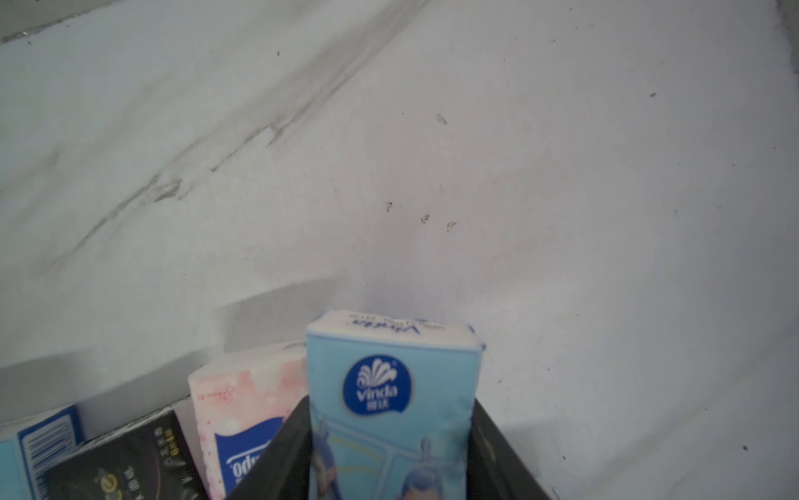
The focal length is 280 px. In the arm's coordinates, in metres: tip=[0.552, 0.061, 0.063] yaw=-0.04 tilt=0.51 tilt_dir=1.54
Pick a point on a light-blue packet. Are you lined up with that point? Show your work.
Light-blue packet: at (389, 390)
Going straight down, the gripper lands at: (391, 409)
Error right in the image ~ -0.001 m
Error up in the image ~ 0.016 m
Image right, in the arm's axes = (cos(yaw), sin(yaw)) = (cos(-0.04), sin(-0.04)) = (0.999, -0.040)
Image up, in the arm's axes = (-sin(yaw), cos(yaw)) = (0.040, 0.999)
Move = error right * image right + error up * image up = -0.001 * (0.999, -0.040) + 0.016 * (0.040, 0.999) = (0.000, 0.016) m
Goal = tip + move = (0.552, 0.061) + (0.000, 0.016) = (0.552, 0.077) m
Distance to move = sqrt(0.000**2 + 0.016**2) = 0.016 m
Lined up (within 0.02 m)? 0.016 < 0.02, so yes
